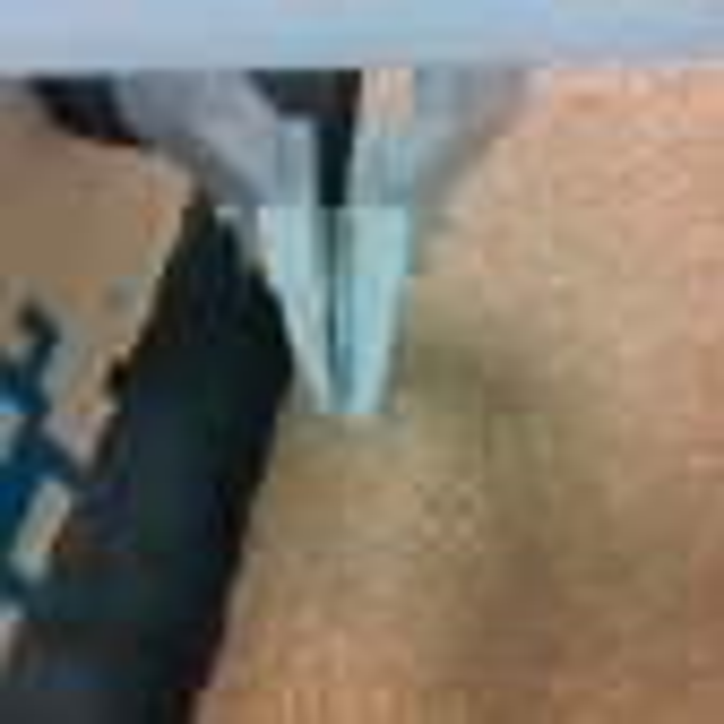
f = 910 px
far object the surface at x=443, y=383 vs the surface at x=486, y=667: The surface at x=443, y=383.
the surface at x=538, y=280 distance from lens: 35.1 cm.
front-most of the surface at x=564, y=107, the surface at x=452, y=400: The surface at x=452, y=400.
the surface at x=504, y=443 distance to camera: 32.2 cm.
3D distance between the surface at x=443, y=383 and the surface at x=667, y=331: 8.3 cm.
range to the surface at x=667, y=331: 33.1 cm.
